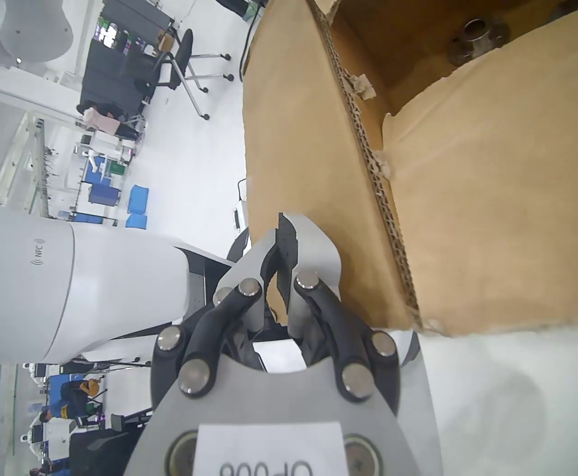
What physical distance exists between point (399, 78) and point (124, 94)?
5.274 meters

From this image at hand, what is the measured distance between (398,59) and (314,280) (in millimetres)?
289

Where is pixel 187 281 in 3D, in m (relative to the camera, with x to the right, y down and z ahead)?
(-0.181, 0.102, 0.417)

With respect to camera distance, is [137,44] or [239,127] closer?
[239,127]

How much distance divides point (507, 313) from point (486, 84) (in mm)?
93

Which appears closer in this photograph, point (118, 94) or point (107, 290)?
point (107, 290)

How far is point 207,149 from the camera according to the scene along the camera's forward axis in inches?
81.39

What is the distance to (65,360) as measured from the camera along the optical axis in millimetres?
289

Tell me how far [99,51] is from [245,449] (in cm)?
547.1

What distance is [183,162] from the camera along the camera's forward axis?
2430mm

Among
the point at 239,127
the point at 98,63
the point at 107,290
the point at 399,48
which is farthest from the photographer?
the point at 98,63

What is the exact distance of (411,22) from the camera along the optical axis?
201mm

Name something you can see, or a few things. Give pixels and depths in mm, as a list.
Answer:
- metal flanged fitting (473, 35): 179 mm

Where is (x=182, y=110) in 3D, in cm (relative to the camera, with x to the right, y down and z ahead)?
(-126.7, -154.4, 273.2)

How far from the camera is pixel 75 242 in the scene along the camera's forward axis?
29.6 cm

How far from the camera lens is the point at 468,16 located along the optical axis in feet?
0.596

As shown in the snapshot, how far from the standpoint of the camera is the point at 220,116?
6.573 feet

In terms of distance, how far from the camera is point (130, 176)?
13.417ft
